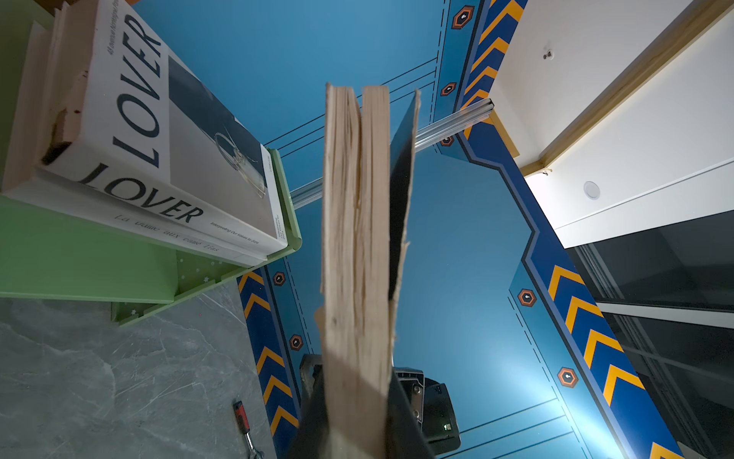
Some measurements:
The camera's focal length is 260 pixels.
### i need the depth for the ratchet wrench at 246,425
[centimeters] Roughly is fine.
62 centimeters

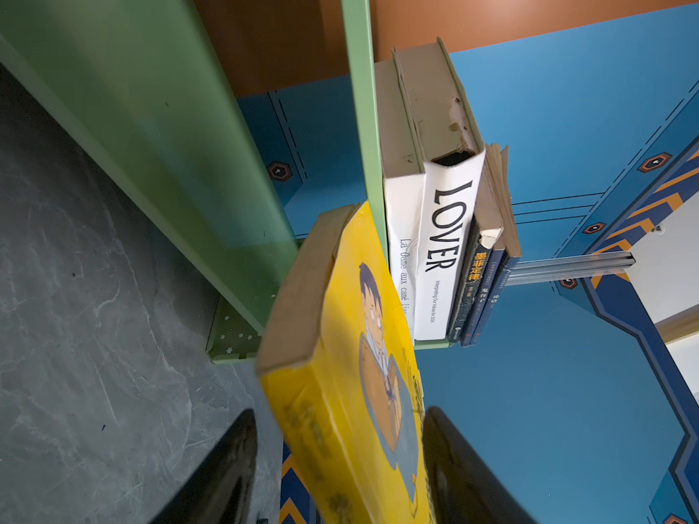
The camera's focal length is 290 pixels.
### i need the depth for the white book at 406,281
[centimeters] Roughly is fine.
27 centimeters

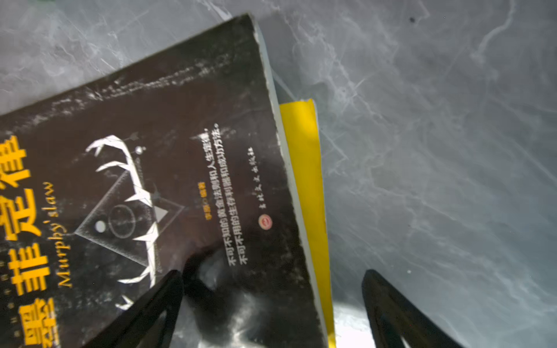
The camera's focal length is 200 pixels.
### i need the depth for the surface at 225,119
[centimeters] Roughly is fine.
9 centimeters

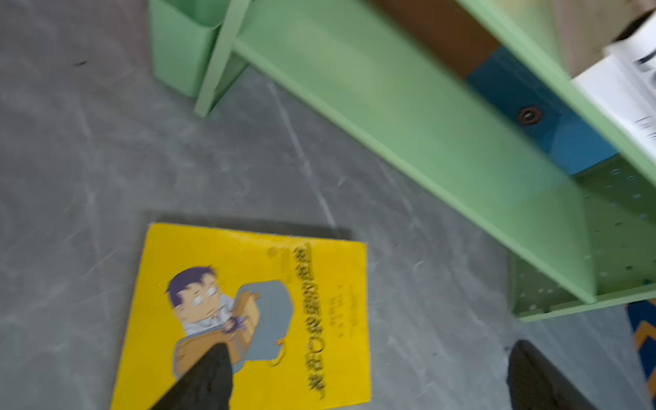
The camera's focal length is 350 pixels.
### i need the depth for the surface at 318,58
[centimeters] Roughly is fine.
33 centimeters

